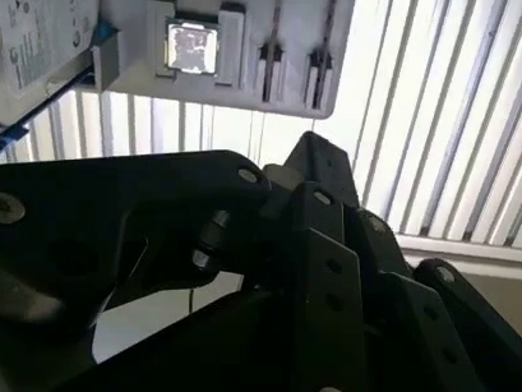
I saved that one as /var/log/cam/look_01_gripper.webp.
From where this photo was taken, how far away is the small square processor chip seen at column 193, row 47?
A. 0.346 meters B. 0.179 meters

A

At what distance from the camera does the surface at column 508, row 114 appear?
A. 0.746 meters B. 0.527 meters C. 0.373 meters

C

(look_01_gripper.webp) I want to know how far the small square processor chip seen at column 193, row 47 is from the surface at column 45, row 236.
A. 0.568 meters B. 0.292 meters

B

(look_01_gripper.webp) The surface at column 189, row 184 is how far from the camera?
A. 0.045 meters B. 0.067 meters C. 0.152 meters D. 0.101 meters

D

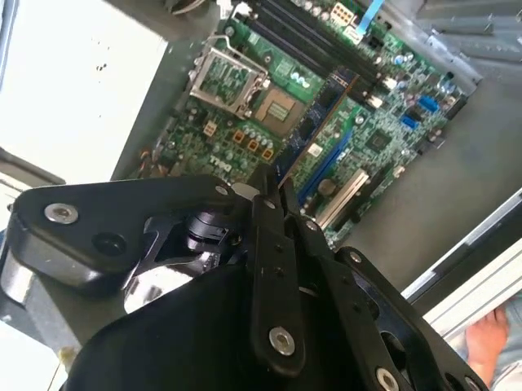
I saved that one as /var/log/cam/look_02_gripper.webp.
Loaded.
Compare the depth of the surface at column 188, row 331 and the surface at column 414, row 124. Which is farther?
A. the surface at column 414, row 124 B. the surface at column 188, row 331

A

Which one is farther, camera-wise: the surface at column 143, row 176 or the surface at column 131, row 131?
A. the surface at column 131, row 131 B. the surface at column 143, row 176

B

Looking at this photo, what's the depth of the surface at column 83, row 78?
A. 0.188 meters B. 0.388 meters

A

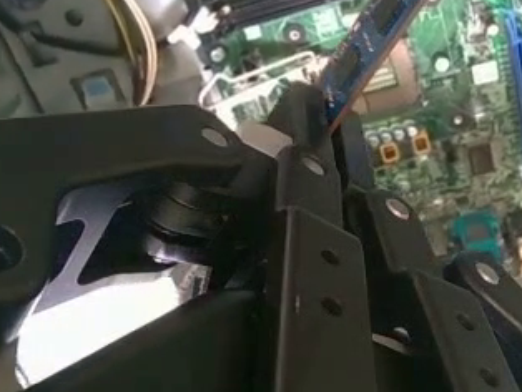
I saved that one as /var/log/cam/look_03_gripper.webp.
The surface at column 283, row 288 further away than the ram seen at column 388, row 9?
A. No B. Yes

A

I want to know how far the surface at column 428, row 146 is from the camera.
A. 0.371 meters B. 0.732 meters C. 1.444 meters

A

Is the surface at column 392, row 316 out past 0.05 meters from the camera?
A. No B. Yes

B

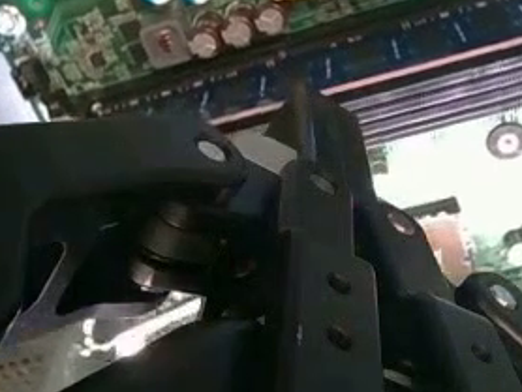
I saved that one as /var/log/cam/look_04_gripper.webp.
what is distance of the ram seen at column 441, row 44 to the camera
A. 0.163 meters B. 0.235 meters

A

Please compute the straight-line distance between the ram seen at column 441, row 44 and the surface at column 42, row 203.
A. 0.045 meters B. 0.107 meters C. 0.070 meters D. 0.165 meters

B

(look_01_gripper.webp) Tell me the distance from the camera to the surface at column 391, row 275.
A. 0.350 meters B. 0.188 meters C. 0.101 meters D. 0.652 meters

C

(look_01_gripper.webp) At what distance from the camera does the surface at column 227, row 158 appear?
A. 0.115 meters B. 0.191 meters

A

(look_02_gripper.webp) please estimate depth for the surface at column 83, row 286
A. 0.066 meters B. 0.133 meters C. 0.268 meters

A

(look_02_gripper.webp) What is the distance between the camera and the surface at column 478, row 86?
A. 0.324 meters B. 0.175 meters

A

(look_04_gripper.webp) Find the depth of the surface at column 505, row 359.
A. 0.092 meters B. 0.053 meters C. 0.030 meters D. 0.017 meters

A

